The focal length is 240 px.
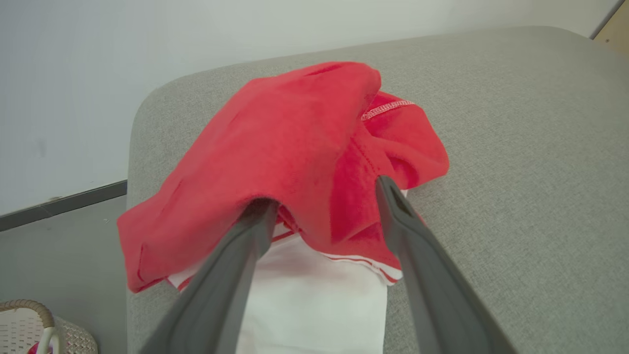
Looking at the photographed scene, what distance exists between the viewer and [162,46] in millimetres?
372

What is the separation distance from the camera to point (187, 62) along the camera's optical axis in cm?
40.5

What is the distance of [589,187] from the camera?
203 millimetres

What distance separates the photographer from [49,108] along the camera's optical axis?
0.388 m

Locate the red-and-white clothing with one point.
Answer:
(275,147)

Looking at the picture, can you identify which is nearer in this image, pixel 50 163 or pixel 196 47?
pixel 196 47

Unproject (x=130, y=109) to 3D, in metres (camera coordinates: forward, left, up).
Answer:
(0.440, 0.343, 0.120)

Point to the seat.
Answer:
(515, 147)

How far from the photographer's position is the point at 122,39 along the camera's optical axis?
13.64 inches

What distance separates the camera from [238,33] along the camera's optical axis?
0.393 metres

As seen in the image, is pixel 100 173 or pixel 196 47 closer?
pixel 196 47

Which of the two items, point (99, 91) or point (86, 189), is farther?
point (86, 189)

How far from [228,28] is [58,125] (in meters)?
0.360

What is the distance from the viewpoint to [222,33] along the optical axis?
0.386 meters

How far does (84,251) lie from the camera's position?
0.453m

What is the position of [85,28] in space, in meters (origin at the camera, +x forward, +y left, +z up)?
(0.320, 0.322, 0.205)

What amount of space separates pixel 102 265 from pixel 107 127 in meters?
0.264

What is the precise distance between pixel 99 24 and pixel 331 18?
0.353 meters

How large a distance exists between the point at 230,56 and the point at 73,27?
0.216 m
